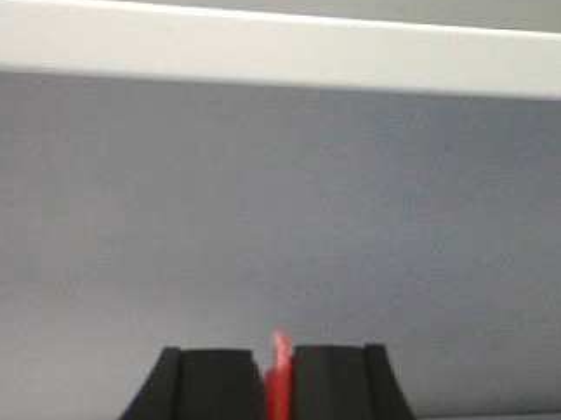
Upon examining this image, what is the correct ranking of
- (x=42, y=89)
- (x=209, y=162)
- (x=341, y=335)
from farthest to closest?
(x=341, y=335), (x=209, y=162), (x=42, y=89)

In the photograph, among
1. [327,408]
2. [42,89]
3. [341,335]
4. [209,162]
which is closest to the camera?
[327,408]

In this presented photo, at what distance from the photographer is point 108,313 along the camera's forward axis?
57.9cm

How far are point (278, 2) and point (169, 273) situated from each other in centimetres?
19.8

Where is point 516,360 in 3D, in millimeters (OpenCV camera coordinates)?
(183, 116, 669)

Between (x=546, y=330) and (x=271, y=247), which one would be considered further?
(x=546, y=330)

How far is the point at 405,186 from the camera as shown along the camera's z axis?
2.029 ft

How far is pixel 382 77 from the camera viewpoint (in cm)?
23.0

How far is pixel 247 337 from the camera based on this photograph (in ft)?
1.984

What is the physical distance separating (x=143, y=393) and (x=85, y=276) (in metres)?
0.484

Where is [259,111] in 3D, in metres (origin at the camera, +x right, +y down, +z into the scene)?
(-0.014, -0.067, 0.580)

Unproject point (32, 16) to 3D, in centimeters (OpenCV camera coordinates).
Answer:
(-5.8, -4.5, 19.9)

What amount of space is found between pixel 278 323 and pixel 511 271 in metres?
0.185

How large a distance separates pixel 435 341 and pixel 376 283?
0.068 m

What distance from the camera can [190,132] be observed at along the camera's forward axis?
1.874 feet

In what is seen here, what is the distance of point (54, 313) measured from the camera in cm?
56.9

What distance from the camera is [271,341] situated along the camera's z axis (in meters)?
0.613

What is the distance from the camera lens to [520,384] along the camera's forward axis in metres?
0.674

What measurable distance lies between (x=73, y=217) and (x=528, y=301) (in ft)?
1.142

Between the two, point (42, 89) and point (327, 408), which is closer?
point (327, 408)

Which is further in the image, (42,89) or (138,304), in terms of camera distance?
(138,304)

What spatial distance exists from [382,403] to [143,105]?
18.94 inches

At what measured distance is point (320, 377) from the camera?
0.333ft
